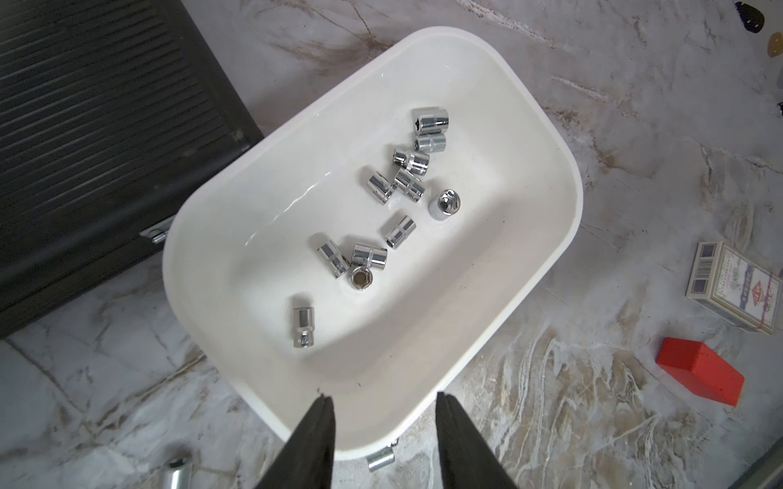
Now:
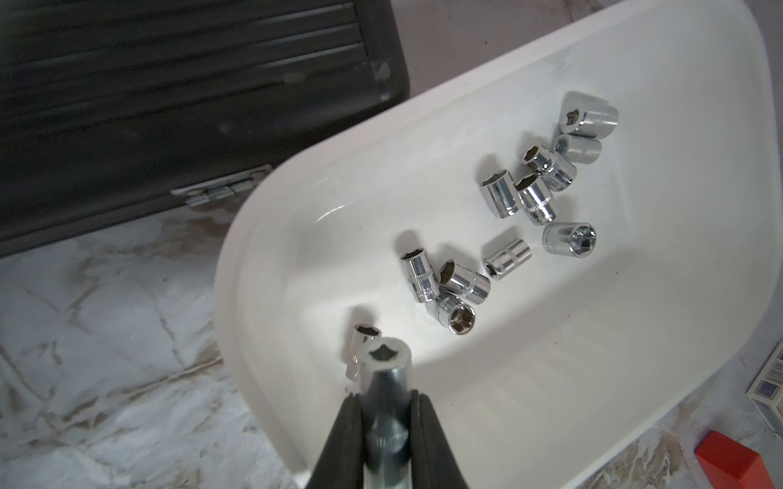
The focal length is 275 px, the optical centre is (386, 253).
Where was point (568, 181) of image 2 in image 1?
[424, 166]
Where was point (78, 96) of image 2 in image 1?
[83, 192]
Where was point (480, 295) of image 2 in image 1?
[381, 260]
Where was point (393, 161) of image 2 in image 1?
[293, 188]
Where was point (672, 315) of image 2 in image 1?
[534, 235]
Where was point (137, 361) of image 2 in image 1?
[143, 370]
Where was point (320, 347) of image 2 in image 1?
[273, 332]
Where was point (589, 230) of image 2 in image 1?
[452, 193]
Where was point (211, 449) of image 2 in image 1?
[206, 432]
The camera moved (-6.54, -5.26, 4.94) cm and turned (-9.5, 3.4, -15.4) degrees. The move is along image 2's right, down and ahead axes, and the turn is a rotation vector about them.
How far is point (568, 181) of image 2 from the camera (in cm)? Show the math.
Match in image 1: (424, 166)
Lens distortion: small
Corrected for the turn = (424, 166) rotated by (9.5, -3.4, 15.4) degrees = (439, 126)
Shift in x = 439 - 568 = -129 px
Pixels from centre = 439 - 386 = 53 px
Depth = (focal length * move right - pixels from centre * move ahead) / shift = (275 * (-6.54) - 53 * 4.94) / (-129) = (-1798.5 - 261.82) / (-129) = -2060.32 / (-129) = 16.0 cm
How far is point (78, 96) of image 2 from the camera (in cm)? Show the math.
Match in image 1: (83, 192)
Lens distortion: small, but non-square pixels can throw off triangulation
Depth by eye ~ 6.7 cm
